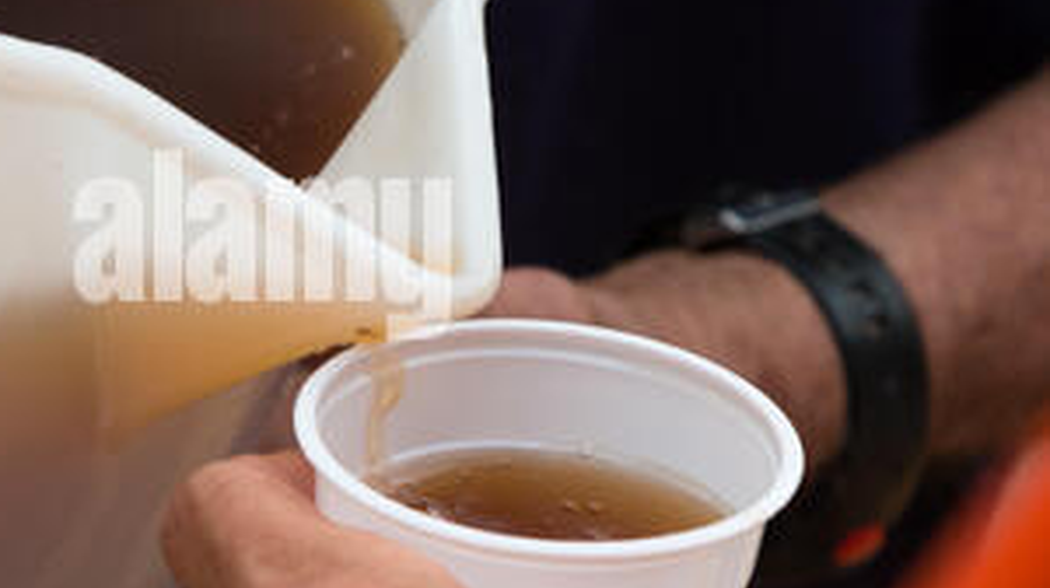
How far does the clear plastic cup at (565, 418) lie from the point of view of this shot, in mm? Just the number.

463

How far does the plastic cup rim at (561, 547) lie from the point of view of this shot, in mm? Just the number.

409

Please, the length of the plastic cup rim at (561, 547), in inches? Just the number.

2.6

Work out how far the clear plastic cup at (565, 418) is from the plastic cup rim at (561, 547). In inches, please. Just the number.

2.2

